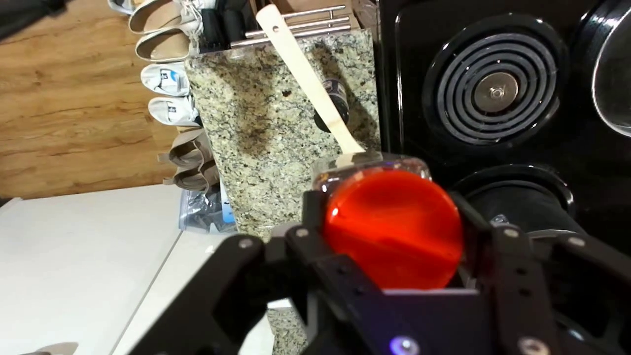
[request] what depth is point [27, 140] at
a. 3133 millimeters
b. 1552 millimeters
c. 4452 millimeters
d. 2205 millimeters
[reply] b
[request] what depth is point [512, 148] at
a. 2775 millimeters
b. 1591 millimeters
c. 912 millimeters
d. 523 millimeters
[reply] d
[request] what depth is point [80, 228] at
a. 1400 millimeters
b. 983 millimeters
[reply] a
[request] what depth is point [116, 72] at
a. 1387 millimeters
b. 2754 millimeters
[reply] a
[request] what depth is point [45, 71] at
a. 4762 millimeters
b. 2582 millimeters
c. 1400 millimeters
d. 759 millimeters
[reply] c
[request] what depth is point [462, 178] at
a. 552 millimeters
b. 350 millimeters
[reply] a
